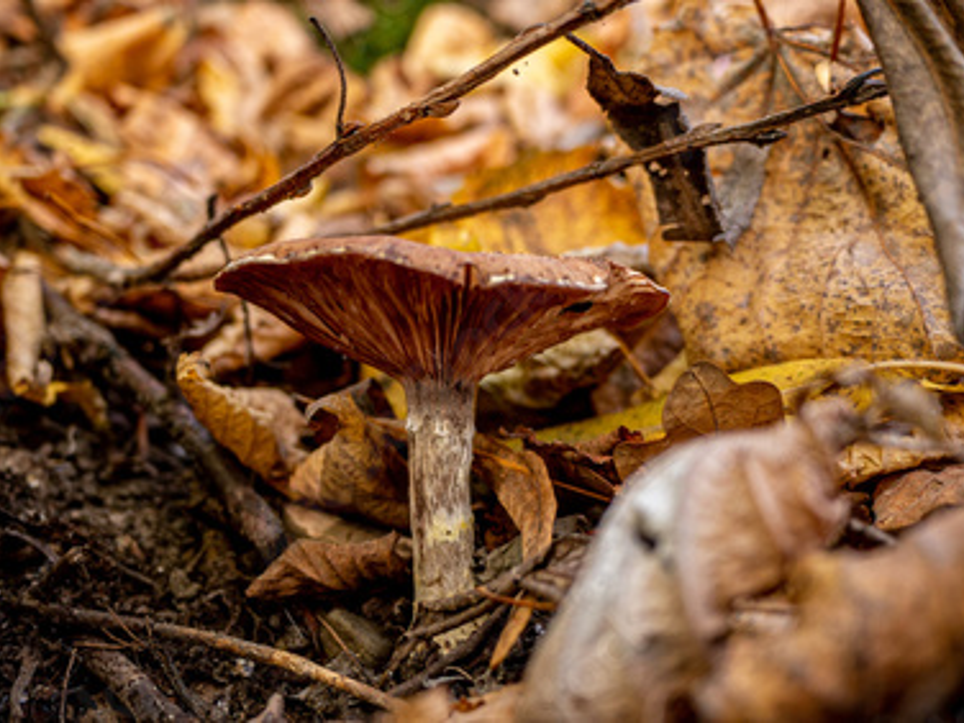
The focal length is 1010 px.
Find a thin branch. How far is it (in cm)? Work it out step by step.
Pixel: (647, 155)
Edges: (370, 232), (883, 88)
Apparent size = √((883 − 370)² + (232 − 88)²) = 533 px
Real size ≈ 8.8 cm
Depth = focal length × real size / apparent size = 1010 × 8.8 / 533 = 16.7 cm
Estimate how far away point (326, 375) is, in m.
0.24
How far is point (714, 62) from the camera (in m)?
0.22
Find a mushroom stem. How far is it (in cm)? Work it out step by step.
Pixel: (442, 485)
Edges: (437, 380), (442, 598)
Apparent size = √((442 − 437)² + (598 − 380)²) = 218 px
Real size ≈ 3.7 cm
Depth = focal length × real size / apparent size = 1010 × 3.7 / 218 = 17.1 cm
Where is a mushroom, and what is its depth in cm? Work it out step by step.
Pixel: (437, 349)
Edges: (278, 242), (478, 380)
Apparent size = √((478 − 278)² + (380 − 242)²) = 243 px
Real size ≈ 3.9 cm
Depth = focal length × real size / apparent size = 1010 × 3.9 / 243 = 16.2 cm
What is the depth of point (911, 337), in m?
0.18
